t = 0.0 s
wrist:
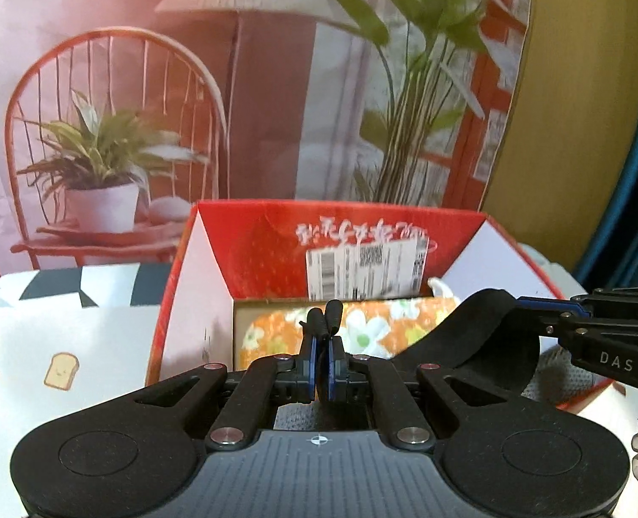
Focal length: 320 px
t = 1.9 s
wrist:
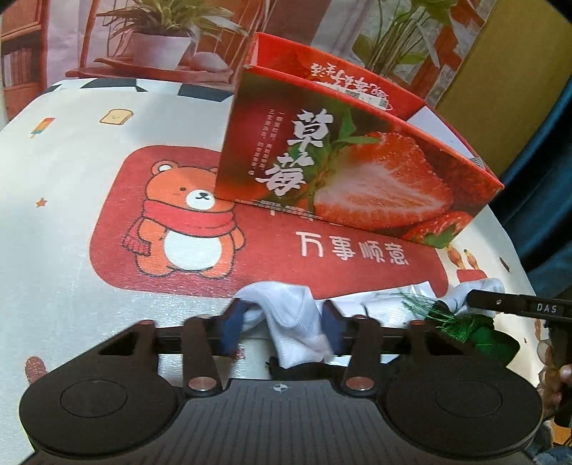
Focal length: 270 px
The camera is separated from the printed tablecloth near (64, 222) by 172 millimetres.
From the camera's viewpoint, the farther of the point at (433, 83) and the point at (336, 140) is the point at (433, 83).
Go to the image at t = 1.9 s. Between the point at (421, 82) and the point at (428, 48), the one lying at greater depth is the point at (421, 82).
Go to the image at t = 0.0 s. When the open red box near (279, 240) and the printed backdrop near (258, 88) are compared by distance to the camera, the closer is the open red box.
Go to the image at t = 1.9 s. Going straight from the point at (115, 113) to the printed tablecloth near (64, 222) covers 199 millimetres.
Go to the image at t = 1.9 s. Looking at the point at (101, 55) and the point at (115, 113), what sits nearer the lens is the point at (115, 113).
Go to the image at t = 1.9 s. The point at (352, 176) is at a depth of 225 millimetres.
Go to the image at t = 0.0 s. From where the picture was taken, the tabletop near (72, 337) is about 261 millimetres away.
